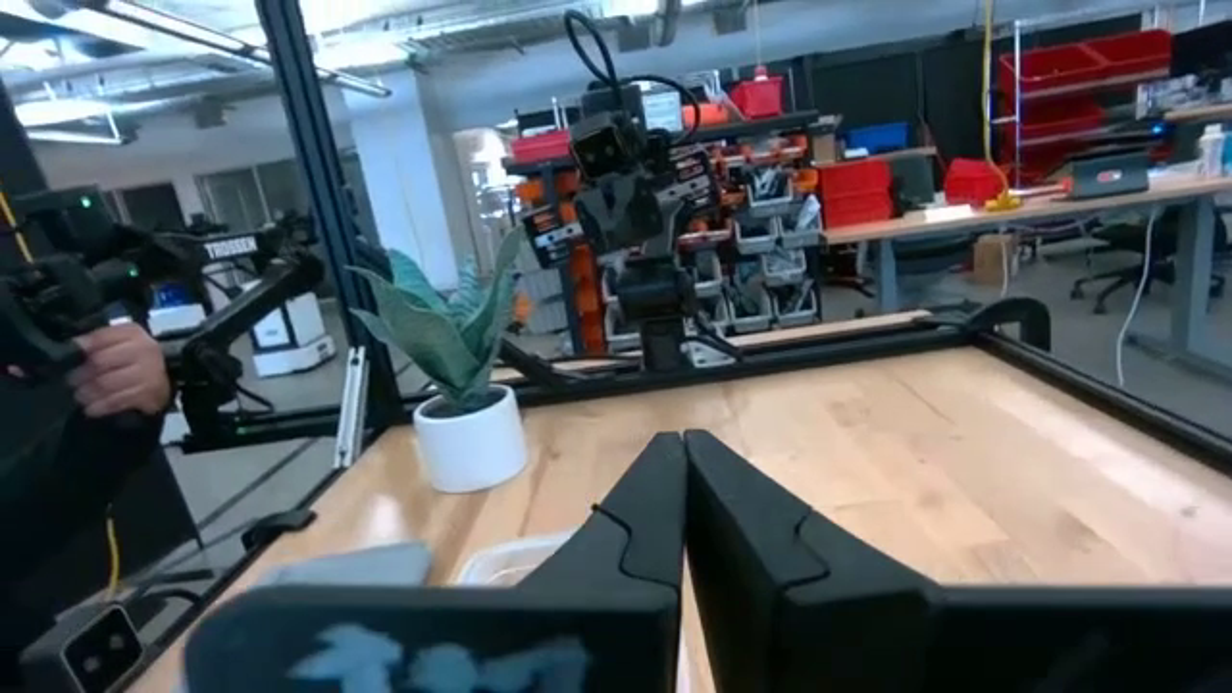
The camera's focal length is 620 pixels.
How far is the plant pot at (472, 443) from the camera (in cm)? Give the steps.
True span ≈ 9.8 cm
Edge pixels: (418, 451), (522, 431)
Apparent span = √((522 - 418)² + (451 - 431)²) = 106 px
Depth = focal length · true span / apparent span = 620 · 9.8 / 106 = 57.3 cm
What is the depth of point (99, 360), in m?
0.51
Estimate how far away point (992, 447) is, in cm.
49.7
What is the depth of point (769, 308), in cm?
230.3
